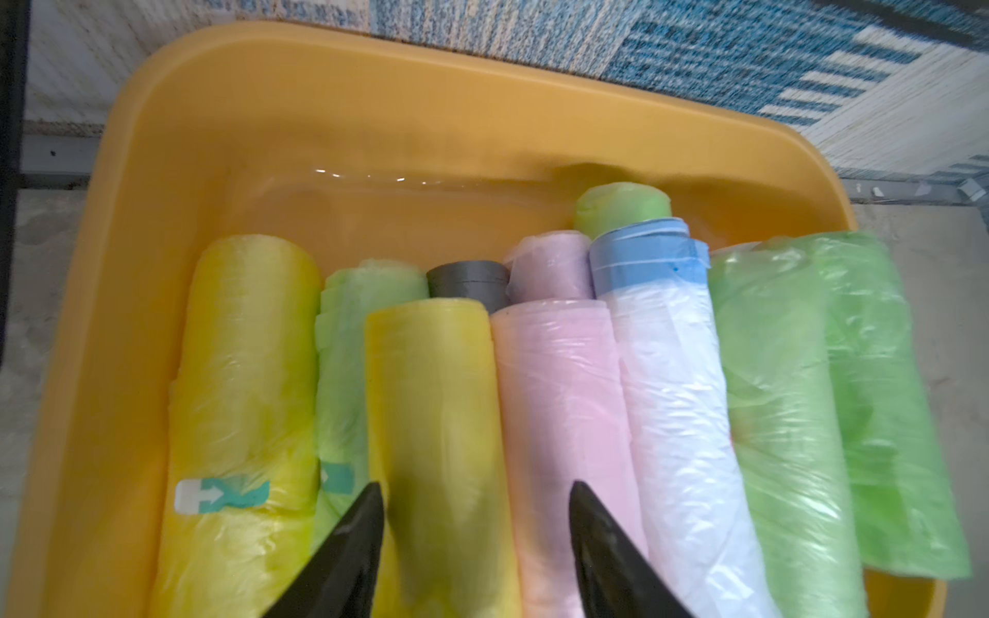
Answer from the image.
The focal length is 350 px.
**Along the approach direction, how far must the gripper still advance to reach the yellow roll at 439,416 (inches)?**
0.4 in.

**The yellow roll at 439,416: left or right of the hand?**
Left.

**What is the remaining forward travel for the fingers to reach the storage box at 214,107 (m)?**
0.085 m.

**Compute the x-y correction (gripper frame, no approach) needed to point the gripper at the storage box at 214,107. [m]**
0.100 m to the left, 0.090 m up.

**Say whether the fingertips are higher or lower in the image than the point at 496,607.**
Higher.

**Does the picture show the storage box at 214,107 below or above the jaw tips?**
Above.

